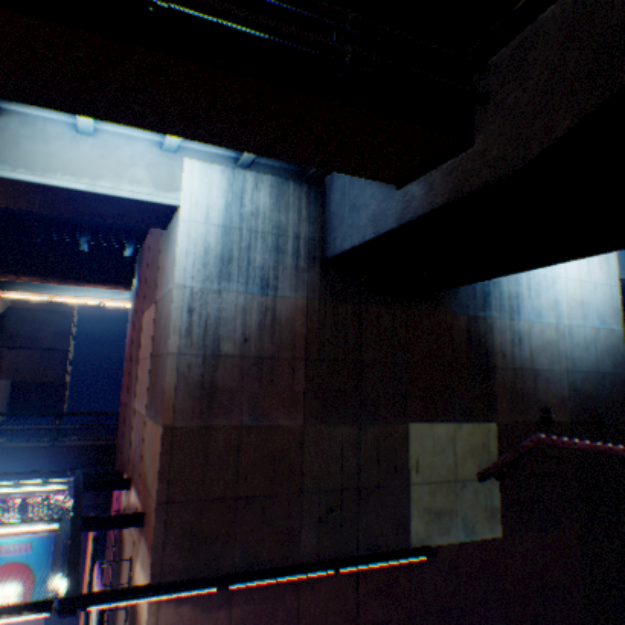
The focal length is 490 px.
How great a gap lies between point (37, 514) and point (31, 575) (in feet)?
6.99

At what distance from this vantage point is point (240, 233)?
1150cm

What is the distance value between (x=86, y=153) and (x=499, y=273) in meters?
9.26

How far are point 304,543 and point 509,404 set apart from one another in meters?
7.15

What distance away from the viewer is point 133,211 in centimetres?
1142

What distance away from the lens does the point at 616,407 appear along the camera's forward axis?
16.4 m

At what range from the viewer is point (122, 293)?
2594 centimetres

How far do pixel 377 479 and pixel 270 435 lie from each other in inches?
120

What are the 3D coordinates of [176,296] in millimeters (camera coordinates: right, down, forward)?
(-3018, -380, 10727)

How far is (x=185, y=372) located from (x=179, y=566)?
12.6 feet

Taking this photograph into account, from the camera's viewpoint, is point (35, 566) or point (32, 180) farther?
point (35, 566)

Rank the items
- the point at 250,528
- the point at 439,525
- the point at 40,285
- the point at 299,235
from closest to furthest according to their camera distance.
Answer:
1. the point at 250,528
2. the point at 299,235
3. the point at 439,525
4. the point at 40,285

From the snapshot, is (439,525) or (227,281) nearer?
(227,281)

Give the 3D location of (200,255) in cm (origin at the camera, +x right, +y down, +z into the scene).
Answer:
(-257, -133, 1105)

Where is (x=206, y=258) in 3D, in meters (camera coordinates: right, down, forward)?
(-2.44, -1.27, 11.10)

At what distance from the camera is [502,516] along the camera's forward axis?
13.9 metres

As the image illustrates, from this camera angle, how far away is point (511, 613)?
13638 millimetres

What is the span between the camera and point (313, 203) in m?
12.4

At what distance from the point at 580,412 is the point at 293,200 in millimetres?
11255

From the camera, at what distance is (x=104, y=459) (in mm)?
20615

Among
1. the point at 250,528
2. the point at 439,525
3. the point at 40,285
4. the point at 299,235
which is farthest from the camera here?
the point at 40,285

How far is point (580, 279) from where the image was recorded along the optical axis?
16.4m

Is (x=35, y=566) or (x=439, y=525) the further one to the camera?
(x=35, y=566)
